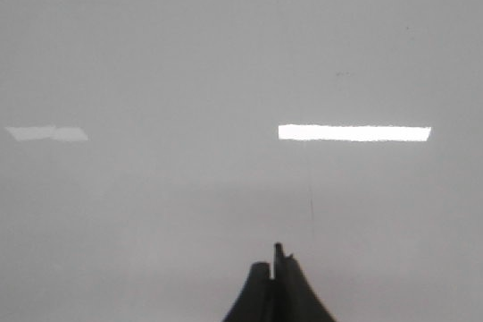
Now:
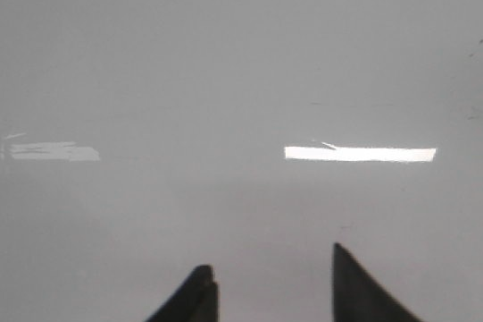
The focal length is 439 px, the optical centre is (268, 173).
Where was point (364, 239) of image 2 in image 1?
[363, 85]
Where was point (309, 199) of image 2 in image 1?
[301, 42]
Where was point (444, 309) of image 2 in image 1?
[453, 160]
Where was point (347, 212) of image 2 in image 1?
[344, 55]
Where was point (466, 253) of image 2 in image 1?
[479, 95]
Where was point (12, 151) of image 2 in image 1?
out of view
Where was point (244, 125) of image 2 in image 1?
out of view
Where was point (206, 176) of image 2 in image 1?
[183, 21]
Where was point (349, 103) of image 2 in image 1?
out of view
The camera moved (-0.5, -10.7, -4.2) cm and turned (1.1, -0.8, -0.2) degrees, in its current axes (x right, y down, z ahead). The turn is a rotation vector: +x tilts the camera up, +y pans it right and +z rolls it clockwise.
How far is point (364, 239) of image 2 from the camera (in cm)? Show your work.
Same point in image 1: (363, 85)
Lens distortion: small
Corrected for the turn = (363, 85) rotated by (-1.1, 0.8, 0.2) degrees = (369, 94)
Disparity in y = 94 - 239 = -145 px
Pixels from centre = 94 - 173 = -79 px
Depth = (focal length * move down - pixels from centre * move ahead) / disparity = (439 * (-10.7) - (-79) * (-4.2)) / (-145) = (-4697.3 - 331.8) / (-145) = -5029.1 / (-145) = 34.7 cm
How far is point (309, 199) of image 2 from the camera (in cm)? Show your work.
Same point in image 1: (301, 42)
Lens distortion: small
Corrected for the turn = (301, 42) rotated by (-1.1, 0.8, 0.2) degrees = (307, 51)
Disparity in y = 51 - 199 = -148 px
Pixels from centre = 51 - 173 = -122 px
Depth = (focal length * move down - pixels from centre * move ahead) / disparity = (439 * (-10.7) - (-122) * (-4.2)) / (-148) = (-4697.3 - 512.4) / (-148) = -5209.7 / (-148) = 35.2 cm
